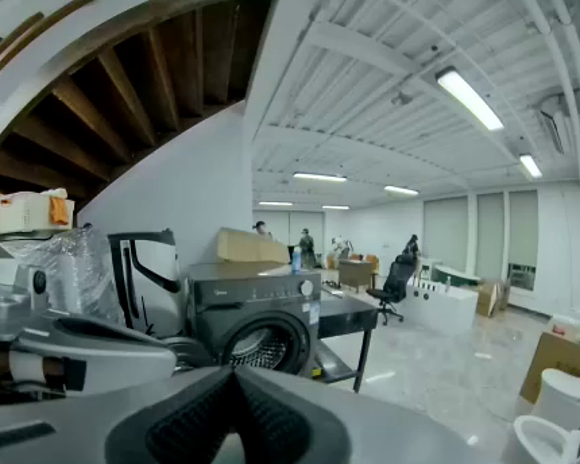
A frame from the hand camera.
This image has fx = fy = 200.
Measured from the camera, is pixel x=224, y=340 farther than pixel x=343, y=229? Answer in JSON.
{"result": false}
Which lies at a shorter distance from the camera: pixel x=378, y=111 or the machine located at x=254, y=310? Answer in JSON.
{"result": "machine located at x=254, y=310"}
